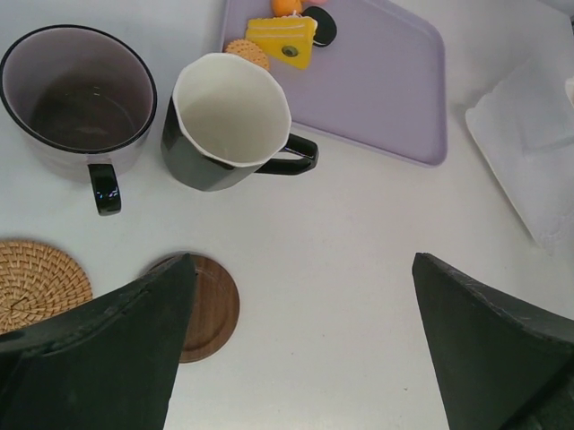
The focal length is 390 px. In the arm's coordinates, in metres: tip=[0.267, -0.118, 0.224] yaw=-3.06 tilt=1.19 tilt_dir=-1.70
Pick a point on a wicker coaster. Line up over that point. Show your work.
Wicker coaster: pixel (14, 282)
Where the gripper would land: (192, 292)
Offset right in the image ≈ -0.127 m
Offset up in the image ≈ 0.003 m
Image right, in the arm's axes = (cos(yaw), sin(yaw)) = (cos(-3.06), sin(-3.06)) = (-0.997, -0.082)
Image up, in the arm's axes = (-sin(yaw), cos(yaw)) = (0.082, -0.997)
Move = offset right · image right + offset up · image up = -0.127 · (-0.997, -0.082) + 0.003 · (0.082, -0.997) = (0.127, 0.007) m
New position = tip + move = (0.267, -0.118) + (0.127, 0.007) = (0.394, -0.111) m
Distance to move = √(0.127² + 0.007²) = 0.127 m
Lined up already (within 0.02 m)? 0.127 ≥ 0.02, so no
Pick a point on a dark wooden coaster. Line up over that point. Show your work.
Dark wooden coaster: pixel (218, 300)
Where the gripper would land: (192, 292)
Offset right in the image ≈ 0.022 m
Offset up in the image ≈ -0.006 m
Image right, in the arm's axes = (cos(yaw), sin(yaw)) = (cos(-3.06), sin(-3.06)) = (-0.997, -0.082)
Image up, in the arm's axes = (-sin(yaw), cos(yaw)) = (0.082, -0.997)
Move = offset right · image right + offset up · image up = 0.022 · (-0.997, -0.082) + (-0.006) · (0.082, -0.997) = (-0.022, 0.004) m
New position = tip + move = (0.267, -0.118) + (-0.022, 0.004) = (0.245, -0.114) m
Distance to move = √((-0.022)² + 0.004²) = 0.022 m
Lined up already (within 0.02 m)? 0.022 ≥ 0.02, so no
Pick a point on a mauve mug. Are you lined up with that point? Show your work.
Mauve mug: pixel (75, 81)
Where the gripper would land: (192, 292)
Offset right in the image ≈ -0.107 m
Offset up in the image ≈ 0.158 m
Image right, in the arm's axes = (cos(yaw), sin(yaw)) = (cos(-3.06), sin(-3.06)) = (-0.997, -0.082)
Image up, in the arm's axes = (-sin(yaw), cos(yaw)) = (0.082, -0.997)
Move = offset right · image right + offset up · image up = -0.107 · (-0.997, -0.082) + 0.158 · (0.082, -0.997) = (0.120, -0.149) m
New position = tip + move = (0.267, -0.118) + (0.120, -0.149) = (0.387, -0.267) m
Distance to move = √(0.120² + (-0.149)²) = 0.191 m
Lined up (within 0.02 m)? 0.191 ≥ 0.02, so no
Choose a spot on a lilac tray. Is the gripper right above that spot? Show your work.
Lilac tray: pixel (366, 96)
Where the gripper would land: (192, 292)
Offset right in the image ≈ 0.188 m
Offset up in the image ≈ 0.240 m
Image right, in the arm's axes = (cos(yaw), sin(yaw)) = (cos(-3.06), sin(-3.06)) = (-0.997, -0.082)
Image up, in the arm's axes = (-sin(yaw), cos(yaw)) = (0.082, -0.997)
Move = offset right · image right + offset up · image up = 0.188 · (-0.997, -0.082) + 0.240 · (0.082, -0.997) = (-0.168, -0.255) m
New position = tip + move = (0.267, -0.118) + (-0.168, -0.255) = (0.099, -0.373) m
Distance to move = √((-0.168)² + (-0.255)²) = 0.305 m
Lined up (within 0.02 m)? 0.305 ≥ 0.02, so no
